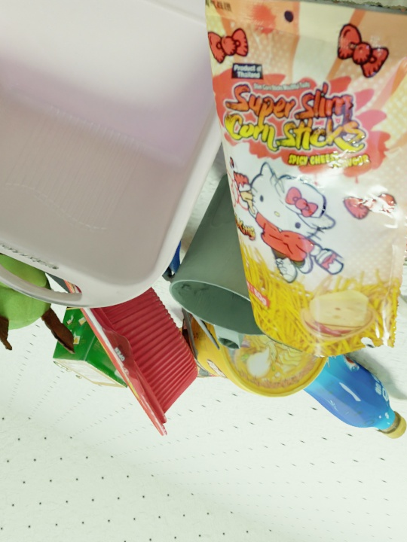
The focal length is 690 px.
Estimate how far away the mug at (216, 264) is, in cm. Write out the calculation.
Opposite edges: (221, 177), (257, 335)
Actual size ≈ 12.8 cm
Size in pixels = √((257 - 221)² + (335 - 177)²) = 162 px
Distance = focal length · actual size / size in pixels = 690 · 12.8 / 162 = 54.5 cm
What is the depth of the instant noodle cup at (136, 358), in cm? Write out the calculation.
Opposite edges: (82, 308), (164, 434)
Actual size ≈ 14.6 cm
Size in pixels = √((164 - 82)² + (434 - 308)²) = 150 px
Distance = focal length · actual size / size in pixels = 690 · 14.6 / 150 = 67.2 cm
